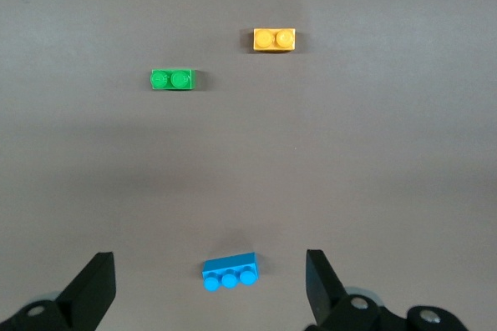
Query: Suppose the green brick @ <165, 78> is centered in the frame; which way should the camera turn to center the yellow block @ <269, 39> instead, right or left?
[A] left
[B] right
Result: [B]
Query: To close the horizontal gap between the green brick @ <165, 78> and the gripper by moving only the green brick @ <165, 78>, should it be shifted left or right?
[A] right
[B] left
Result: [A]
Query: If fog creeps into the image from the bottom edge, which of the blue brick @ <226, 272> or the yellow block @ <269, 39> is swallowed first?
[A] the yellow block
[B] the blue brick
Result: [B]
